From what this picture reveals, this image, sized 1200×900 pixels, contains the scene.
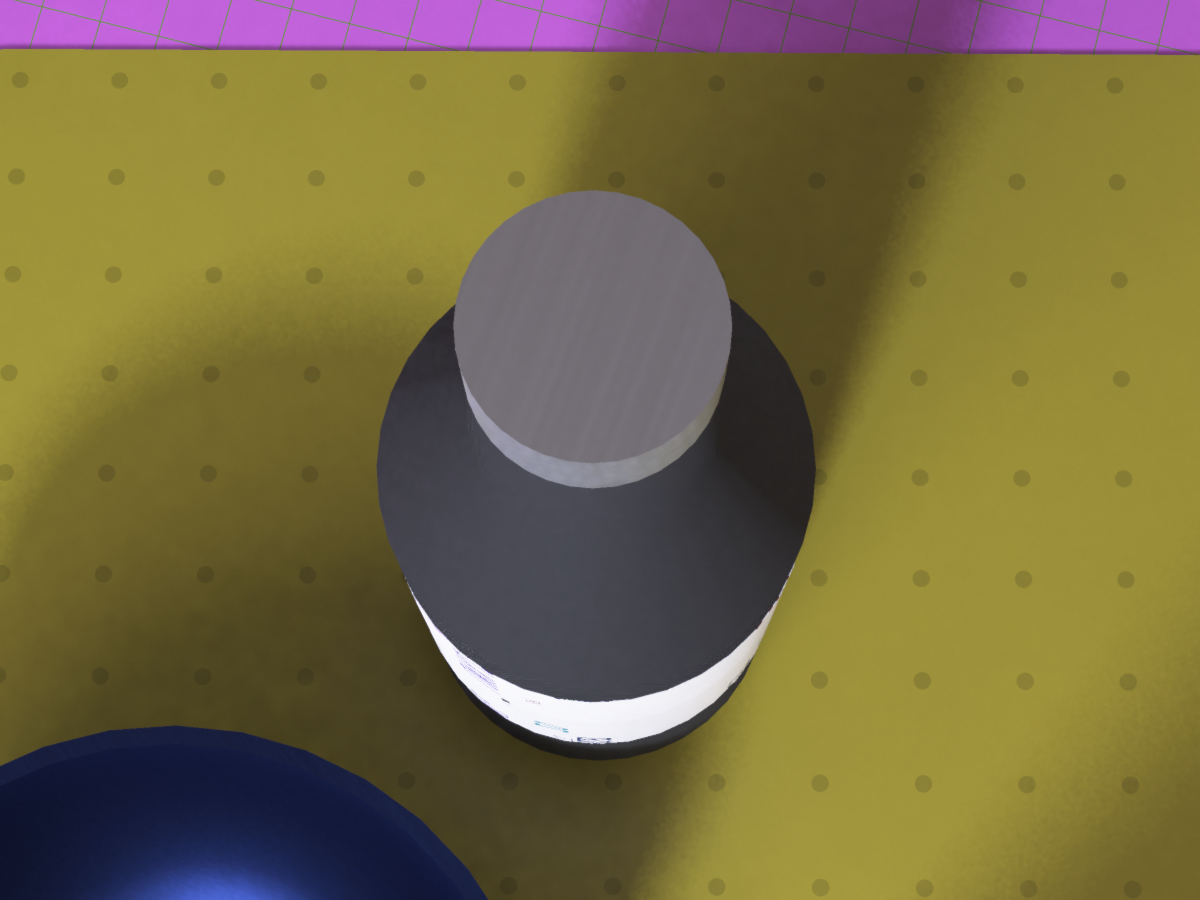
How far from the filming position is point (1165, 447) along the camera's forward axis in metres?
0.573

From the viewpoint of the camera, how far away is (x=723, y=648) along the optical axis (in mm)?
433

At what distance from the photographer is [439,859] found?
0.508 m

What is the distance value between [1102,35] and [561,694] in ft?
0.676

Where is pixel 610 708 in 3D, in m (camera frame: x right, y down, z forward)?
(0.002, 0.038, 0.461)

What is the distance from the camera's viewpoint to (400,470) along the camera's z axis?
0.422 m

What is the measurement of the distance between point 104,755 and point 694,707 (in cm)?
9.6

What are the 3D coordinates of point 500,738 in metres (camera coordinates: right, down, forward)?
(-0.018, 0.051, 0.564)

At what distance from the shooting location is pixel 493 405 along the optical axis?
0.339 meters

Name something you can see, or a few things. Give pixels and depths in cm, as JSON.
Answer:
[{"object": "bottle", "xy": [596, 479], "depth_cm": 34.9}]

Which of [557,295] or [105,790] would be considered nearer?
[557,295]

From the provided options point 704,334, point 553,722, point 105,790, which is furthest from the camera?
point 105,790

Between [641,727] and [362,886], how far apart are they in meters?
0.068

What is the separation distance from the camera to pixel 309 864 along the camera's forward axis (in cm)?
54.4

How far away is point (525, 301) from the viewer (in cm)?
34.1

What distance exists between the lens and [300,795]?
52.9cm

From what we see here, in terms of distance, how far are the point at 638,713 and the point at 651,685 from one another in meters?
0.039

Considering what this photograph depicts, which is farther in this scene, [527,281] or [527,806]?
[527,806]
